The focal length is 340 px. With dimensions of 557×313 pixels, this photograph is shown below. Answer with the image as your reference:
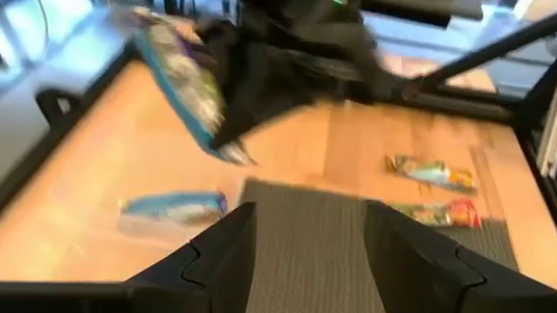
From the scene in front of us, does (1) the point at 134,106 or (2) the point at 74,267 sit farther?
(1) the point at 134,106

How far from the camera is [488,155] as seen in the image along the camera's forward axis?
0.553 metres

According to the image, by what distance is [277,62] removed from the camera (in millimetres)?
232

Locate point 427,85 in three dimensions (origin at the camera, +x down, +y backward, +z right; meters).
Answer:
(-0.121, -0.582, 0.255)

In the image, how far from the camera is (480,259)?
6.8 centimetres

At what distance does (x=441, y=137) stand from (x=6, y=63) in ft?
8.045

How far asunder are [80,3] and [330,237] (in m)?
2.956

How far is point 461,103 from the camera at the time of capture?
61.5cm

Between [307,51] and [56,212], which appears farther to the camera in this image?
[56,212]

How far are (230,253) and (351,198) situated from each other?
41.3 cm

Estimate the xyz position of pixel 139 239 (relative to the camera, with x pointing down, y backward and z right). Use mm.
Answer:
(99, -394, -165)

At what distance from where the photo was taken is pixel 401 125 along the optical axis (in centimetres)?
58.4

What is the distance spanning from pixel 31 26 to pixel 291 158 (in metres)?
2.649

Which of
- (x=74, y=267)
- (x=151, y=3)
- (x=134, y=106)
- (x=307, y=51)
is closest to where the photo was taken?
(x=307, y=51)

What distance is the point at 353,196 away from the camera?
1.540 ft

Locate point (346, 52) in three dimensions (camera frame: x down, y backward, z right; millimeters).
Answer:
(-65, -211, 42)

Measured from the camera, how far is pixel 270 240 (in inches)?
16.17

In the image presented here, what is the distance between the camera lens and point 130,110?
0.542 metres

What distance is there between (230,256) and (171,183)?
40.7cm

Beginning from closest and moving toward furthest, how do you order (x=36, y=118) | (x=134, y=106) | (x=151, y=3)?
1. (x=134, y=106)
2. (x=36, y=118)
3. (x=151, y=3)

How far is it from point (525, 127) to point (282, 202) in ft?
1.540

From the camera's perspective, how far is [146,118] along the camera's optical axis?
0.535 metres
